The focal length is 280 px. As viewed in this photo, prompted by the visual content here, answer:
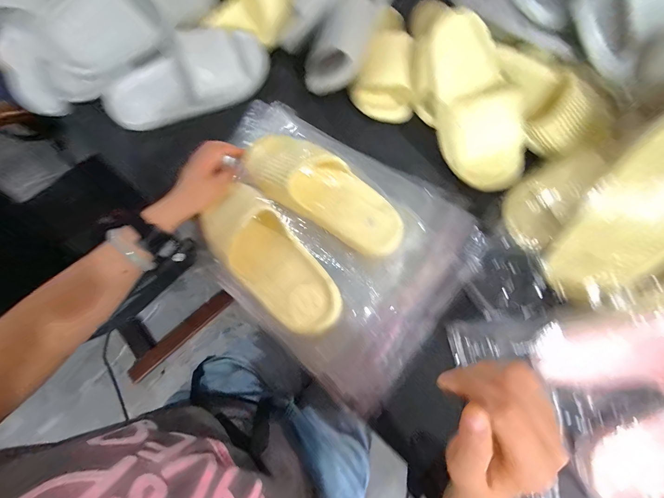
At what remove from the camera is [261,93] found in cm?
50.3

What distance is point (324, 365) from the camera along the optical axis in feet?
1.151

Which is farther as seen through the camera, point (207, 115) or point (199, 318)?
point (199, 318)

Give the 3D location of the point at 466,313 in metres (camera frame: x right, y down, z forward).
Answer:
(0.177, 0.085, 0.367)

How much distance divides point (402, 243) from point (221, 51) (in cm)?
43.1

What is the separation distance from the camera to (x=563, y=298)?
33.0cm

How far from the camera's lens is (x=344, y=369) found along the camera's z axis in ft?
1.152

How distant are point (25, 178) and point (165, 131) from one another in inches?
52.50

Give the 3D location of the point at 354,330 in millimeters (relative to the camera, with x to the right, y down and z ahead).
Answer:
(29, 106, 365)

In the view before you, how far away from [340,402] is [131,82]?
58.6 cm

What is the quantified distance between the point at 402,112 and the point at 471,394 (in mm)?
429

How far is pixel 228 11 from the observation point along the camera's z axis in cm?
50.6

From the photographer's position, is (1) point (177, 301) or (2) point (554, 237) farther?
(1) point (177, 301)

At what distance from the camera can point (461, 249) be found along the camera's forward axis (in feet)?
1.289

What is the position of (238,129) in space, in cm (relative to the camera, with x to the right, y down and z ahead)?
(-15.8, -20.2, 47.0)

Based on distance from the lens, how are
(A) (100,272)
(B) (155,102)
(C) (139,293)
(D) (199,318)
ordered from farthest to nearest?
1. (D) (199,318)
2. (C) (139,293)
3. (B) (155,102)
4. (A) (100,272)

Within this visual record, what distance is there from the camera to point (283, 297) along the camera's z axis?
363 millimetres

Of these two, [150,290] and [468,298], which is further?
[150,290]

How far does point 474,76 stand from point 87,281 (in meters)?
0.601

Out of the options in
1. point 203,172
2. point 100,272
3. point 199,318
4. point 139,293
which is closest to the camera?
point 100,272

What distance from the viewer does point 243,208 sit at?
355 mm

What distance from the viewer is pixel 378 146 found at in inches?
18.02

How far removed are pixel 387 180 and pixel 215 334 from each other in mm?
1009
